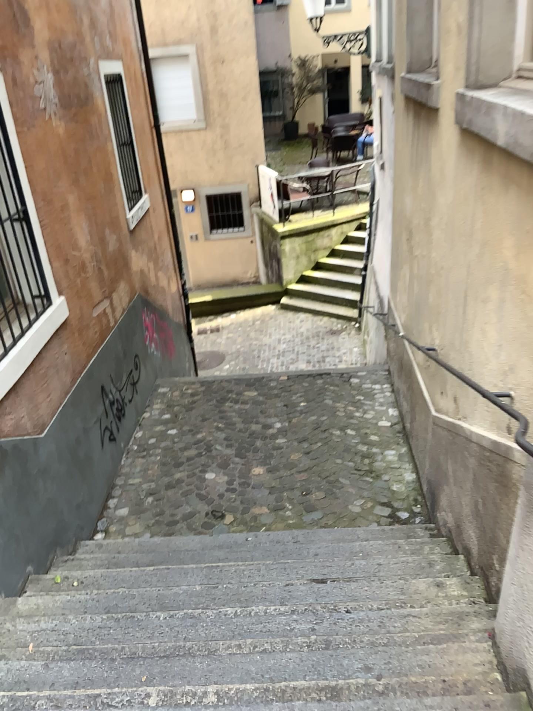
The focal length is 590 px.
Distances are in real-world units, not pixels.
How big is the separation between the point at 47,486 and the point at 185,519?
1092 mm

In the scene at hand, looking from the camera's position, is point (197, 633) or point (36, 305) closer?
point (197, 633)

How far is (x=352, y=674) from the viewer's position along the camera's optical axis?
1.98 meters

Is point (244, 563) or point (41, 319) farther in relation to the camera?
point (41, 319)

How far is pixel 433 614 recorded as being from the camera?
240 centimetres

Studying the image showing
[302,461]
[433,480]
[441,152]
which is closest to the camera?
[441,152]

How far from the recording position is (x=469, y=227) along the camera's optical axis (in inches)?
109

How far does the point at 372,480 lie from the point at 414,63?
3.10 meters

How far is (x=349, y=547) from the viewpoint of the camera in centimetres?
341

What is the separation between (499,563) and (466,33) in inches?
89.7

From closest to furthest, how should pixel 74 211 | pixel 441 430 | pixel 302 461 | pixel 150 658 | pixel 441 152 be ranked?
pixel 150 658 → pixel 441 152 → pixel 441 430 → pixel 74 211 → pixel 302 461

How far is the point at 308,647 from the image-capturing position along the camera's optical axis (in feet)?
7.21

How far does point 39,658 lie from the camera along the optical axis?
2.22m

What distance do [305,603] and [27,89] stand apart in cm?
336

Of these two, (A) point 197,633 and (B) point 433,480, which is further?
(B) point 433,480

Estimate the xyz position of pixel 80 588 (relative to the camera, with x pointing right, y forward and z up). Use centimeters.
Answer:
(-92, 295, -120)

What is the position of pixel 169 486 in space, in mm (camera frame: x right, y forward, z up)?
(-738, 4559, -1063)

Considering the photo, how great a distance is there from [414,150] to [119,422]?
3.14 meters

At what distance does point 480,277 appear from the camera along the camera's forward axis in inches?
101

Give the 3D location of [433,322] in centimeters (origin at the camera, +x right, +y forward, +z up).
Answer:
(104, 369, 16)

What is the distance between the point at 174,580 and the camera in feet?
10.0

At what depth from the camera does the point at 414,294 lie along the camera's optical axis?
443 cm

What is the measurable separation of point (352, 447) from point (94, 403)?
205cm
